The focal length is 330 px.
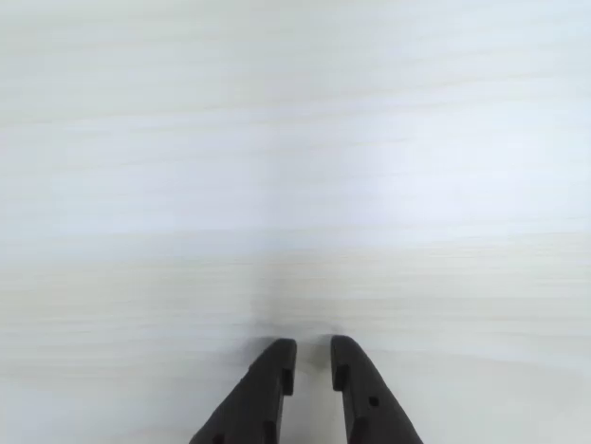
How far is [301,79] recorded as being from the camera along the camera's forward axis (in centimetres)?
13.4

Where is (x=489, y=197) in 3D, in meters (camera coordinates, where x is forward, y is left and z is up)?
(0.128, -0.071, 0.008)

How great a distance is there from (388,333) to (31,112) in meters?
0.173

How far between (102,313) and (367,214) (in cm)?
11.4

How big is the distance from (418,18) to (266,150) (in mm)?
75

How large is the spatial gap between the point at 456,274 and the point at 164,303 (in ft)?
0.371

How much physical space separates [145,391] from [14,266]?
7.7 centimetres

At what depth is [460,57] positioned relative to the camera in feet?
0.434

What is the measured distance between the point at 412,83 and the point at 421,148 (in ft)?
0.081

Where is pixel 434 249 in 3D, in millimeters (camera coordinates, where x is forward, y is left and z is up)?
(127, -51, -10)

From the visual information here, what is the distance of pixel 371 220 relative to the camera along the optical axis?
12.8 centimetres

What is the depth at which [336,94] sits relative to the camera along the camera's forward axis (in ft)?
0.436

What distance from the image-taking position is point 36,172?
0.439ft

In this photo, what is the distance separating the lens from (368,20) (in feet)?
0.441

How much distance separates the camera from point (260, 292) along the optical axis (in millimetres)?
127

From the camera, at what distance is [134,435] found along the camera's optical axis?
0.125 metres

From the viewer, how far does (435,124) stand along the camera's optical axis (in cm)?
13.1

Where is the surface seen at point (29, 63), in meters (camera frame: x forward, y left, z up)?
(0.138, 0.115, 0.069)
